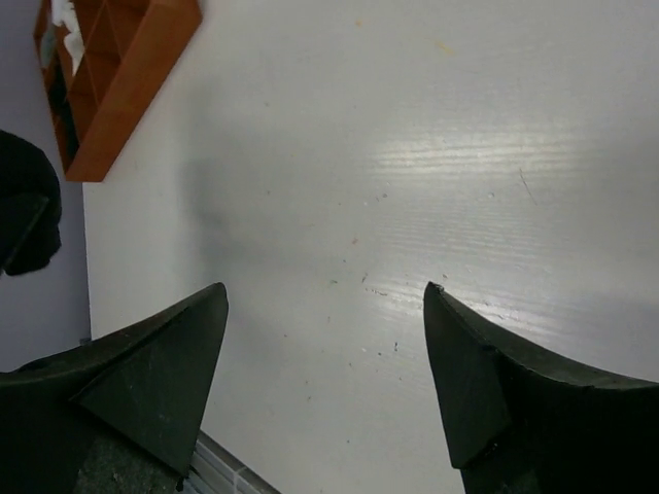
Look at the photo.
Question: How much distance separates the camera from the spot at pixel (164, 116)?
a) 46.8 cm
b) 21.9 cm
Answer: a)

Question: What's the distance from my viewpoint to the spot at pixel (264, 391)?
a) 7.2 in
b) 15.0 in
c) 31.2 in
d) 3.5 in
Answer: b)

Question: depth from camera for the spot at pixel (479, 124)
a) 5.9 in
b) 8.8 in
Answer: b)

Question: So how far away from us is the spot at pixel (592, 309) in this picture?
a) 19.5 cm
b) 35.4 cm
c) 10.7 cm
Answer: a)

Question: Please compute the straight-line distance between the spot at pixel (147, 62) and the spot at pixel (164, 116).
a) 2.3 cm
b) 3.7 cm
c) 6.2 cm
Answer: c)

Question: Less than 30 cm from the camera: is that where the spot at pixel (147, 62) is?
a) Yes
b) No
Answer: b)

